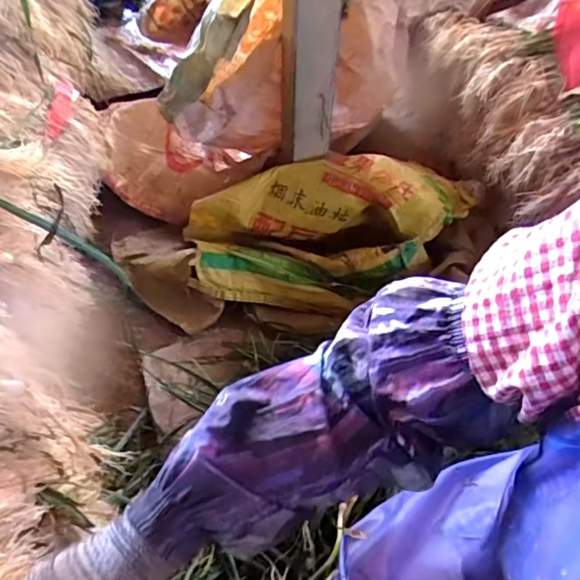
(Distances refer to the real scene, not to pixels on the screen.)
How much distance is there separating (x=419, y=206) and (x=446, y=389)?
778mm

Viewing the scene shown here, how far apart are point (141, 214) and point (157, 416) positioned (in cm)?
55.9

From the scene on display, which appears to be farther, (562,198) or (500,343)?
(562,198)

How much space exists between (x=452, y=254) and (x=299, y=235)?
32.6 centimetres

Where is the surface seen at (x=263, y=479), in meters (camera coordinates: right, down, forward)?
(-0.017, 0.124, 0.347)

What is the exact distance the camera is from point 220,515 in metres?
0.332

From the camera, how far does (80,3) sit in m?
1.558

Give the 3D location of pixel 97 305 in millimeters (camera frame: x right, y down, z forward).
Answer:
(-374, 29, 1029)

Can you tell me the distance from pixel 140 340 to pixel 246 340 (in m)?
0.209

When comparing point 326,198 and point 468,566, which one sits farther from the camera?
point 326,198

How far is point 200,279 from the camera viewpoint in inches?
41.14

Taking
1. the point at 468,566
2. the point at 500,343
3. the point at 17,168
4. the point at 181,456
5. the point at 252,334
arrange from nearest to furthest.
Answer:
the point at 500,343 < the point at 181,456 < the point at 468,566 < the point at 17,168 < the point at 252,334

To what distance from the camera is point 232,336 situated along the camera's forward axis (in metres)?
1.046

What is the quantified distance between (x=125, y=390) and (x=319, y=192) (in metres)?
0.539

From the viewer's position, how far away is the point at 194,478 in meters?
0.324

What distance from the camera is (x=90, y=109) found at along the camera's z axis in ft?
3.666

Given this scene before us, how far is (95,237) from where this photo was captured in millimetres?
1184

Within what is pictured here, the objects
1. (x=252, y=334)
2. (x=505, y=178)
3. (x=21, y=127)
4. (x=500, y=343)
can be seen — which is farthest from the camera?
(x=505, y=178)

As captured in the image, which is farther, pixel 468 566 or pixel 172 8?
pixel 172 8

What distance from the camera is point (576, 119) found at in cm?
114.8

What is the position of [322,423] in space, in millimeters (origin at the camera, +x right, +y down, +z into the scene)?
(22, 90, 356)

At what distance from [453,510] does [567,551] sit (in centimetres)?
22.2

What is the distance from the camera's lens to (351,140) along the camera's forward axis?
5.015 ft
